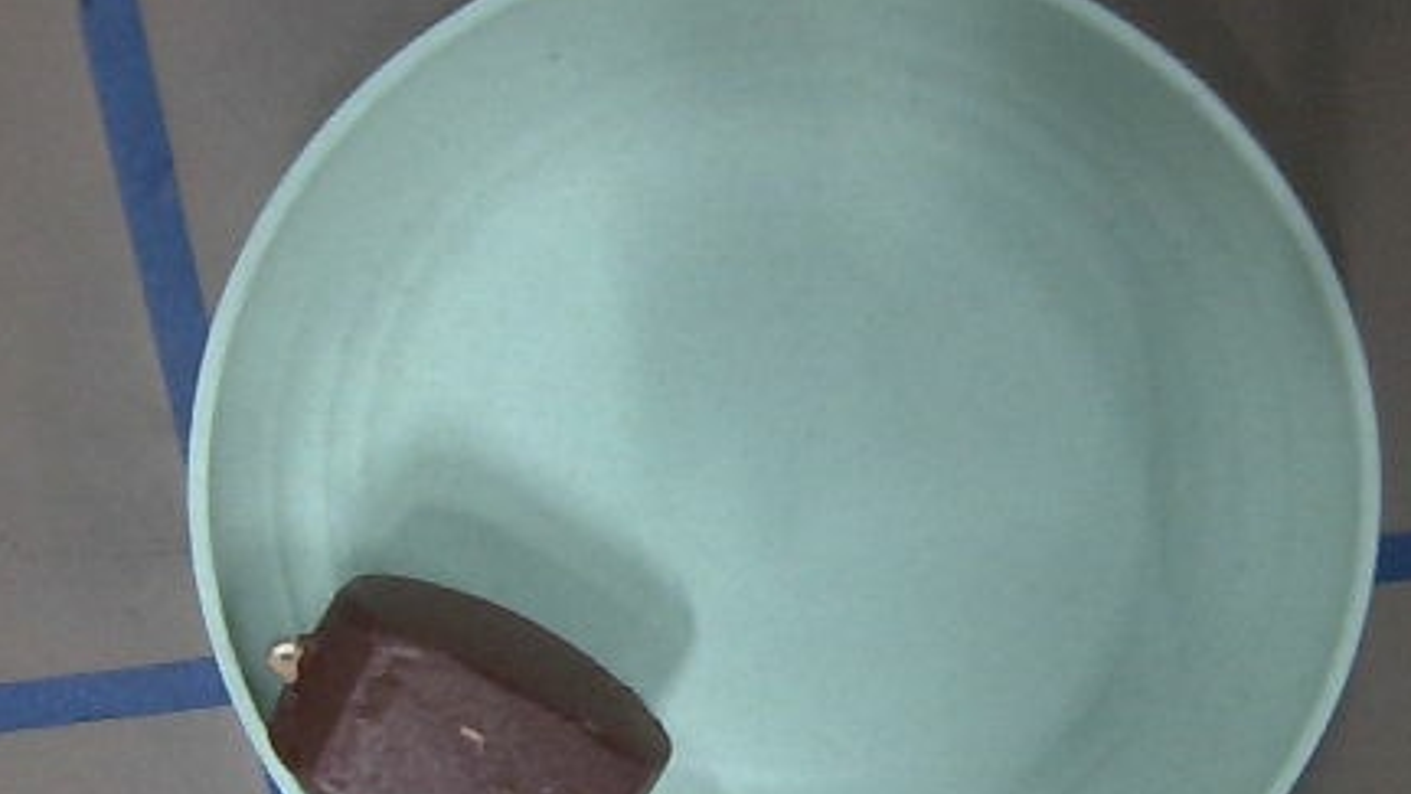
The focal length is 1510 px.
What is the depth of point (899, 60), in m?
0.250
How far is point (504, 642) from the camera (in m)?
0.258
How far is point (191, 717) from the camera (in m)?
0.290
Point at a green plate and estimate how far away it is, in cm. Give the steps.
Location: (788, 305)
Edge pixels: (193, 451), (1373, 521)
Span in pixels = √((1373 − 193)² + (521 − 451)²) = 1182 px
Physical span ≈ 19.7 cm
Depth = focal length × physical span ÷ span in pixels = 1510 × 19.7 ÷ 1182 = 25.2 cm
